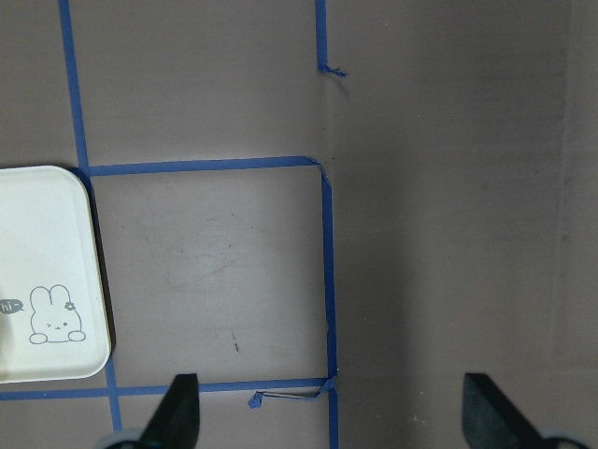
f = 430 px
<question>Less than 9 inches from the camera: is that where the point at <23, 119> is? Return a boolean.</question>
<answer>false</answer>
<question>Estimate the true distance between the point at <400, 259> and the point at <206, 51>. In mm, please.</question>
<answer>280 millimetres</answer>
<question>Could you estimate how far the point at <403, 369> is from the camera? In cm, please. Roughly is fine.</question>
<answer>47 centimetres</answer>
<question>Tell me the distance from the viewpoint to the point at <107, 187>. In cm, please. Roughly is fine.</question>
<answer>43 centimetres</answer>
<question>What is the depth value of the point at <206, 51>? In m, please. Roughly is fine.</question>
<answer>0.41 metres</answer>
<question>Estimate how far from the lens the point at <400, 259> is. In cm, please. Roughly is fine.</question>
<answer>45 centimetres</answer>
